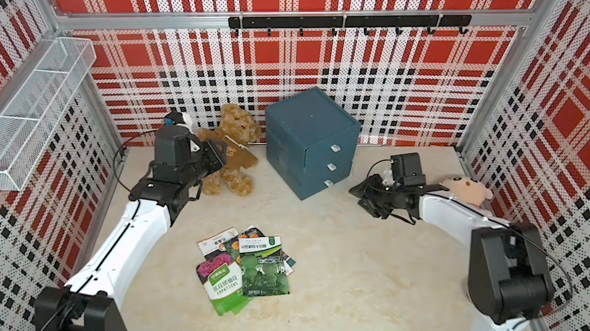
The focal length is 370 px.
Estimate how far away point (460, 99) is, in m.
1.14
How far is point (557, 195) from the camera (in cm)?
87.4
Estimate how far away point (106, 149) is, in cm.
122.0
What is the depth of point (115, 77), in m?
1.07
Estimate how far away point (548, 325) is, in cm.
90.8
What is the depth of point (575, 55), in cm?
82.4
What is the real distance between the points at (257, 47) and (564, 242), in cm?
90.1
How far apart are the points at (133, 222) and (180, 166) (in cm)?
13.5
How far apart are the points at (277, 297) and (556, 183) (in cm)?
72.7
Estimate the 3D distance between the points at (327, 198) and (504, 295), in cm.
64.2
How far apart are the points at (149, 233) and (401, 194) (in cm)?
49.8
